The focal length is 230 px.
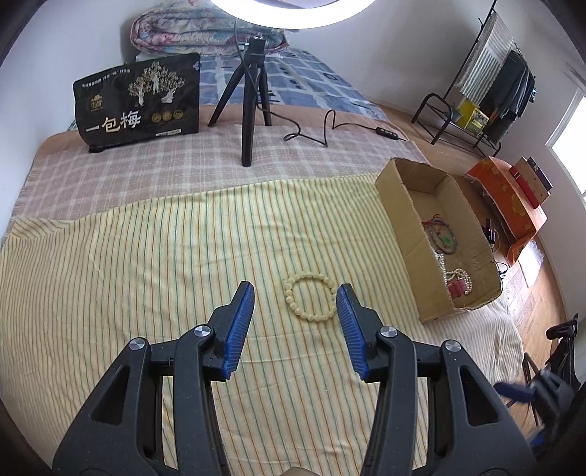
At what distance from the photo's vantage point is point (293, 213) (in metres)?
0.293

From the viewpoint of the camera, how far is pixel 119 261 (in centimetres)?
19.6

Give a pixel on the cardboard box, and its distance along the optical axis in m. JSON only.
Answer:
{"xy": [407, 204], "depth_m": 0.285}

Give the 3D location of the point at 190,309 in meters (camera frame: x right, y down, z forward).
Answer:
(-0.102, 0.077, 0.196)

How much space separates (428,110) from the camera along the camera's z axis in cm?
172.6

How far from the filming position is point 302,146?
0.391m

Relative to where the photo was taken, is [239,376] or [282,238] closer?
[239,376]

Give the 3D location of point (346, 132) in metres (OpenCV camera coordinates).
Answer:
(0.118, -0.223, 0.467)

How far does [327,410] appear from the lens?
170 mm

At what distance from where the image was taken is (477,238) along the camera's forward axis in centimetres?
30.8

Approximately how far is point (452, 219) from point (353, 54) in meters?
1.570

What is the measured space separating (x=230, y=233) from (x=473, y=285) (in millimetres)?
404

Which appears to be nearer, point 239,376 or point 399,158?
point 239,376

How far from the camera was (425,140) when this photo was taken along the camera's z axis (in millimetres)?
1504

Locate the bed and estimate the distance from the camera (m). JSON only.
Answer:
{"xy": [121, 256], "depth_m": 0.200}

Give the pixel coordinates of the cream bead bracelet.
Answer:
(310, 297)

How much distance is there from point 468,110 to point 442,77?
1.352ft

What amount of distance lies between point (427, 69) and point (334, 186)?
2.071m

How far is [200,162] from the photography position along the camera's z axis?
0.312m

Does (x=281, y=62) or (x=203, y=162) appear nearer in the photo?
(x=203, y=162)
